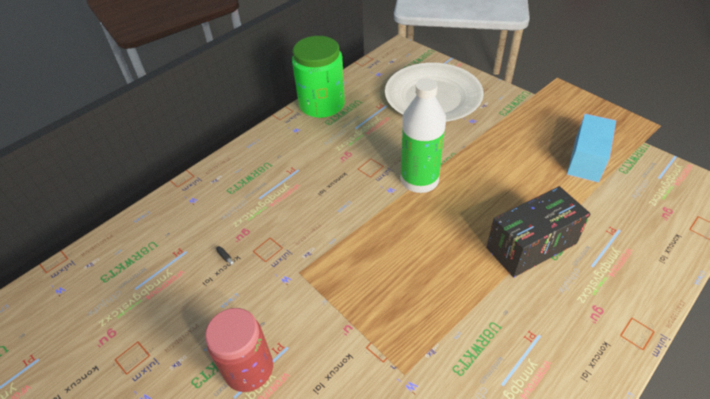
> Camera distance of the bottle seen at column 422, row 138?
About 0.749m from the camera.
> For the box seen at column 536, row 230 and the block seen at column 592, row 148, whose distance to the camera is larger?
The block is more distant.
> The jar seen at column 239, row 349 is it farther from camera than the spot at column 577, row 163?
no
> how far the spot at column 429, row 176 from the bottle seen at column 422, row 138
~0.081m
